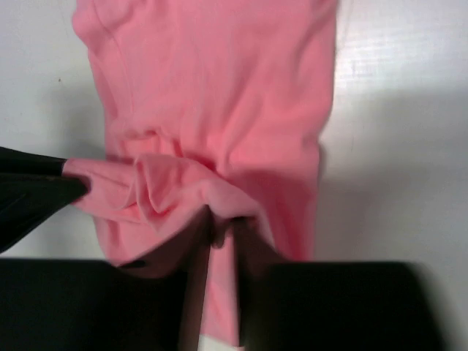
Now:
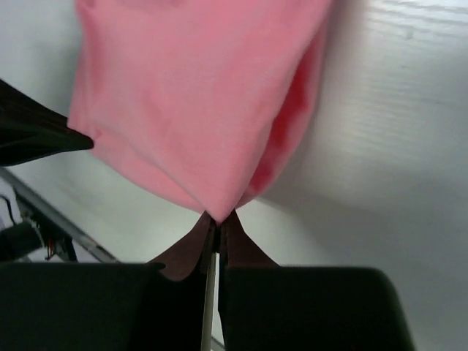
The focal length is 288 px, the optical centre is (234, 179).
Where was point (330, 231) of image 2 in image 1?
out of view
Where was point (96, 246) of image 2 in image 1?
out of view
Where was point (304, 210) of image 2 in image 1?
out of view
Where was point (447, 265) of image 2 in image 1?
out of view
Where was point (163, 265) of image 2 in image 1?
on the gripper
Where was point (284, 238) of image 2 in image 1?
out of view
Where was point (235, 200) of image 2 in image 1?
moved
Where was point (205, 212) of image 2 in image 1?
on the gripper
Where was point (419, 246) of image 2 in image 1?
out of view
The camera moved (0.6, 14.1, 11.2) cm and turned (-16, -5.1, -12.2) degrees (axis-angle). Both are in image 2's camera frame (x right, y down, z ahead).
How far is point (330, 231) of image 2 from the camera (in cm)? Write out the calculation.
Same point in image 1: out of view, so can't triangulate
Depth: about 18.0 cm
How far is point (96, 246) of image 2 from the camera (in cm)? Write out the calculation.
Same point in image 1: out of view, so can't triangulate
Depth: about 43.1 cm
